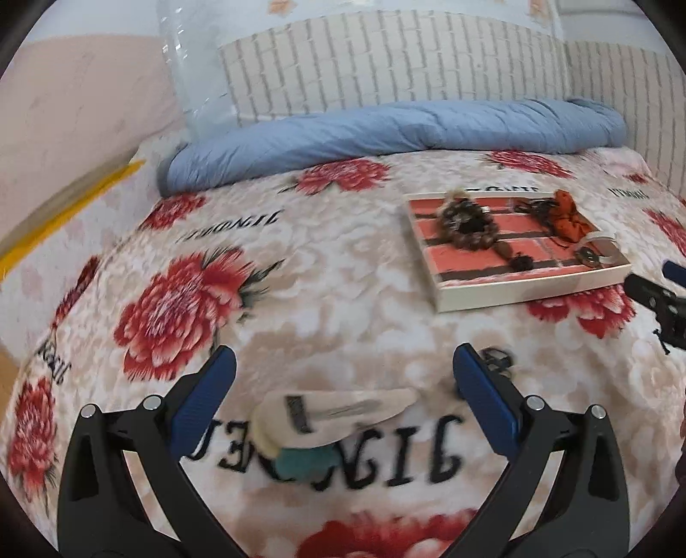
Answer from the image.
I'd like the distance from the camera to the surface at 305,337. [meters] Digits only.
Answer:
0.265
Need depth of the surface at 341,378 from the camera. [meters] Digits only.
Answer:
0.222
If I'm looking through this camera, how far away is the surface at 284,291? [meters] Digits only.
Answer:
0.326
